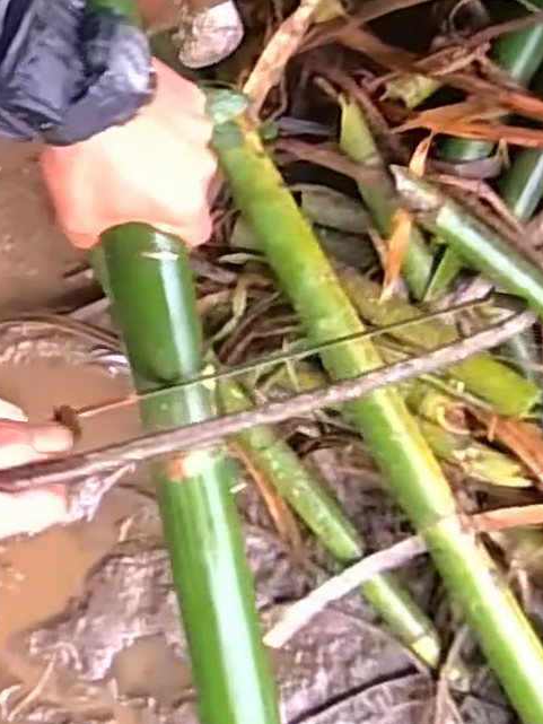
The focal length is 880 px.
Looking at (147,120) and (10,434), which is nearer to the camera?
(10,434)

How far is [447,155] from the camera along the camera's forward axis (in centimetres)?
96.7

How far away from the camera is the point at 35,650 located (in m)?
1.073

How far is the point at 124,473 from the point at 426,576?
373mm

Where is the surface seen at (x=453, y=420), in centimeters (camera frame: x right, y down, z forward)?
(19.8, 6.3, 99.9)

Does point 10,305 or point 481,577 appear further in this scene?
point 10,305

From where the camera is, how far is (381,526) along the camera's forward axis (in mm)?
1080

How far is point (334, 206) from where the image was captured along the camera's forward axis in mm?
1023

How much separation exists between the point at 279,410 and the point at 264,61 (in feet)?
2.085

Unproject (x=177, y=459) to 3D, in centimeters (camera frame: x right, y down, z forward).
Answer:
(-5.4, 5.5, 50.7)

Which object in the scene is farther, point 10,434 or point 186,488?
point 186,488

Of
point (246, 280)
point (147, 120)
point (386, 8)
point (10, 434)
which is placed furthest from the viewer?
point (246, 280)

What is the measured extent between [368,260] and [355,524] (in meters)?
0.310

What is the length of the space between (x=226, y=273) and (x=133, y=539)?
1.122ft

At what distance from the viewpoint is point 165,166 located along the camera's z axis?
18.09 inches

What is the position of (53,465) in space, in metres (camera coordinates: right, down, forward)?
(-0.099, 0.047, 0.396)

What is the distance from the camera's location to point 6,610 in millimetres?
1074

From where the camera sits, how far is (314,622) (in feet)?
3.499

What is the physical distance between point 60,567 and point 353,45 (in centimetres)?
71.1

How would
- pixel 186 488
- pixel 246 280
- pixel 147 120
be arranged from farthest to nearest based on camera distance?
pixel 246 280
pixel 186 488
pixel 147 120

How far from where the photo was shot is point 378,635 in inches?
41.60

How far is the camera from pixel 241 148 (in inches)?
37.04

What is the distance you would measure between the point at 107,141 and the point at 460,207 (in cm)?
58.5
